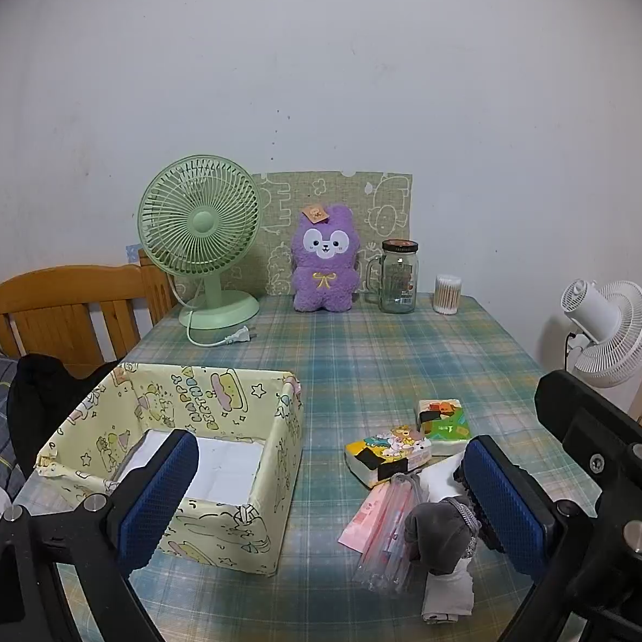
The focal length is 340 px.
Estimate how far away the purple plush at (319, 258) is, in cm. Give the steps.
Actual span ~ 12.7 cm
Opposite edges: (293, 258), (356, 258)
Span in the image = 356 - 293 = 63 px
Distance = focal length * actual span / span in the image = 340 * 12.7 / 63 = 68.5 cm
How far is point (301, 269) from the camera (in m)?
0.659
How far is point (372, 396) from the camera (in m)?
0.424
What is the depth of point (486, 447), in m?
0.093
